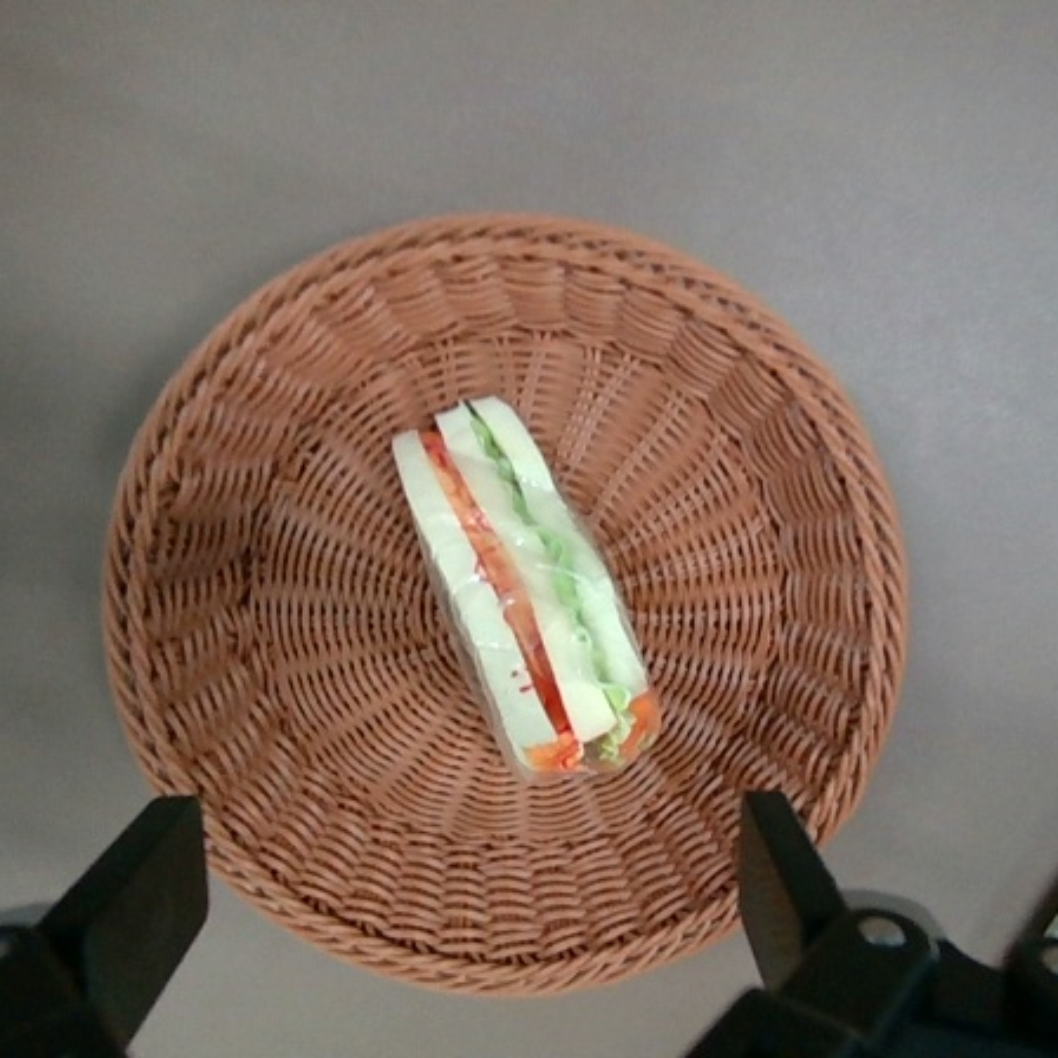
### Quick one: is the basket under 40 centimeters wide?
Yes.

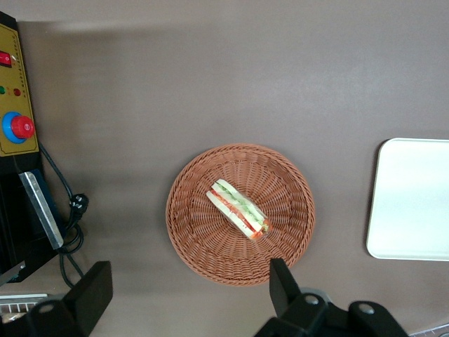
### Quick one: is the sandwich under 10 centimeters wide?
Yes.

